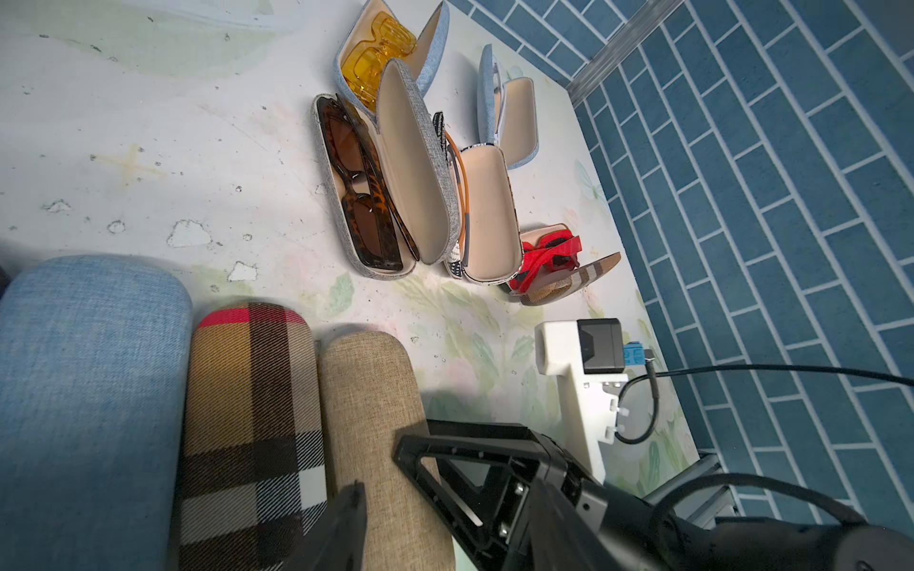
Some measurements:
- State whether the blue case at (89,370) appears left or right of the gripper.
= left
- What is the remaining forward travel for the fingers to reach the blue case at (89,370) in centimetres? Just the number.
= 4.4
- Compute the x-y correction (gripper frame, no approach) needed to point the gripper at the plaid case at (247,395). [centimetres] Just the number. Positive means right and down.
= (-10.1, 2.4)
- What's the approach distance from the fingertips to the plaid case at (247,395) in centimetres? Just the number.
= 6.2
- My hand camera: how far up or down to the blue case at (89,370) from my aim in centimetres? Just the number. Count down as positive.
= -0.5
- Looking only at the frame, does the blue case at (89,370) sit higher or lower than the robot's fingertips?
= higher
